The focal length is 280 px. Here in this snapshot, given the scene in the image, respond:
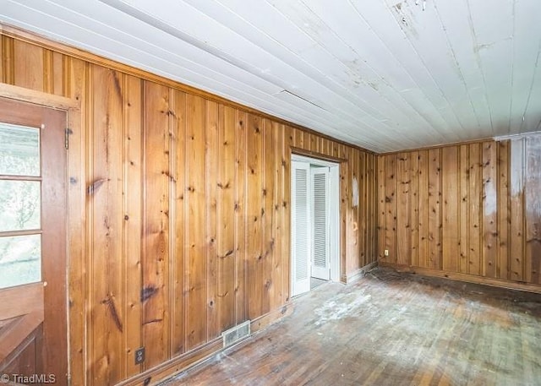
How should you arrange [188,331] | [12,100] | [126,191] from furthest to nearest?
[188,331]
[126,191]
[12,100]

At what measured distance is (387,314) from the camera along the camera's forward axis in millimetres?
3414

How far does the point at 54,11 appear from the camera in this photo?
1.38 meters

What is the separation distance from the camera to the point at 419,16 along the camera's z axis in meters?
1.44

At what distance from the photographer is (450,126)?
3.67 m

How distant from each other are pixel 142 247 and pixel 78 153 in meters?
0.78

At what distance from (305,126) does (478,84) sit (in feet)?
5.96

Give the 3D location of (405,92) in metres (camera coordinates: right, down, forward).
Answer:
(1.21, -0.90, 2.48)

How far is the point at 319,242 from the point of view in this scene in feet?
16.0

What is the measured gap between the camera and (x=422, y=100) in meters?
2.71

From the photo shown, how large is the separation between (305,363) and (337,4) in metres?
2.65

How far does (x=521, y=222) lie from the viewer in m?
4.25

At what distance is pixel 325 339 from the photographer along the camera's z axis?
284 cm

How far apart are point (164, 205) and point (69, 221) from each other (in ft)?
2.08

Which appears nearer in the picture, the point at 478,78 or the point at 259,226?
the point at 478,78

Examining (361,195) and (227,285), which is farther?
(361,195)

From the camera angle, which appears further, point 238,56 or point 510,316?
point 510,316

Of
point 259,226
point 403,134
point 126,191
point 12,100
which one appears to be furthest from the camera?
point 403,134

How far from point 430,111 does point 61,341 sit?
12.4ft

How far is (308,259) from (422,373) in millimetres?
2180

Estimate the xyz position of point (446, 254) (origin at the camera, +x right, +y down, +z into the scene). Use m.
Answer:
(3.14, 1.10, 4.92)

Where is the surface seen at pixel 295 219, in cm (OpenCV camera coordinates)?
(37, 39, 409)

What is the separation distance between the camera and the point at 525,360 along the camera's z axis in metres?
2.44
